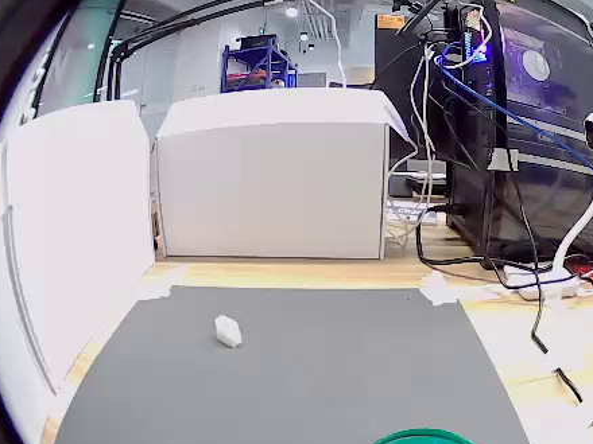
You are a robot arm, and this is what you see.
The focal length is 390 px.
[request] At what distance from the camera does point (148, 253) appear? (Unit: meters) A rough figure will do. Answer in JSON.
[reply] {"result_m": 0.54}
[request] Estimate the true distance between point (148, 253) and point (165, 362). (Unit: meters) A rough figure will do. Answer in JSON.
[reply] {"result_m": 0.26}
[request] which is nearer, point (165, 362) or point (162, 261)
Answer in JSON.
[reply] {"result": "point (165, 362)"}
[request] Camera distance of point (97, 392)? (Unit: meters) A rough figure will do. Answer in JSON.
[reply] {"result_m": 0.26}
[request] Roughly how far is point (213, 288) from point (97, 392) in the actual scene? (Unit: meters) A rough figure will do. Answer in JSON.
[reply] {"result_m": 0.24}
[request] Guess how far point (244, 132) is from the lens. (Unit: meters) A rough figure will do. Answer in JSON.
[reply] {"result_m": 0.49}
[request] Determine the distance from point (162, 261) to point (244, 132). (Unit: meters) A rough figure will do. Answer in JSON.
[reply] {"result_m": 0.24}
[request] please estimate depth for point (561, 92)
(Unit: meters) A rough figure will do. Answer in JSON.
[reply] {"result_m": 0.38}
